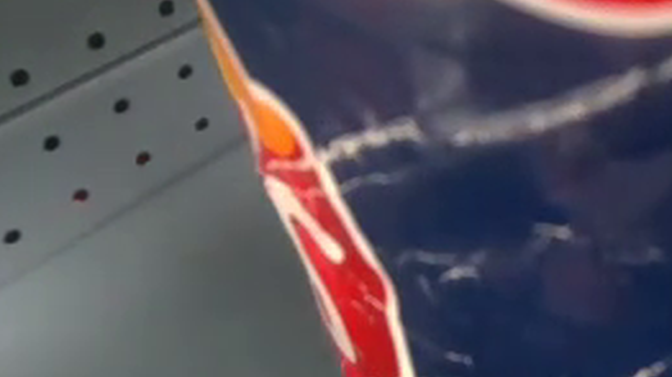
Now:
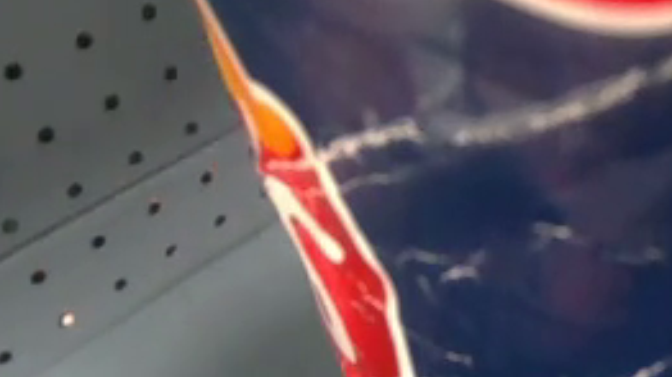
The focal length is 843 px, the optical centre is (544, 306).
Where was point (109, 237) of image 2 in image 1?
[133, 100]
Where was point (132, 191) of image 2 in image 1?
[162, 49]
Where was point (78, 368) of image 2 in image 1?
[96, 253]
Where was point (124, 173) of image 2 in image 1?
[153, 26]
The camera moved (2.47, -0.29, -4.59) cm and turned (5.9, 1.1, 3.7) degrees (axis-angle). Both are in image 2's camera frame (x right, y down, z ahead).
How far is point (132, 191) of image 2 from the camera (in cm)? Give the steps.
Same point in image 1: (162, 49)
Lens distortion: small
Corrected for the turn = (162, 49) rotated by (-5.9, -1.1, -3.7) degrees = (139, 164)
Shift in y = 164 − 191 = -27 px
Pixels from centre = 164 − 306 = -142 px
Depth = (focal length × move down − pixels from centre × move ahead) ÷ shift = (843 × (-0.29) − (-142) × (-4.59)) ÷ (-27) = (-244.47 − 651.78) ÷ (-27) = -896.25 ÷ (-27) = 33.2 cm
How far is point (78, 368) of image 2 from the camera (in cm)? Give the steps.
Same point in image 1: (96, 253)
Lens distortion: small
Corrected for the turn = (96, 253) rotated by (-5.9, -1.1, -3.7) degrees = (75, 370)
Shift in x = 75 − 78 = -3 px, too small to triangulate
Depth ≈ 33.4 cm
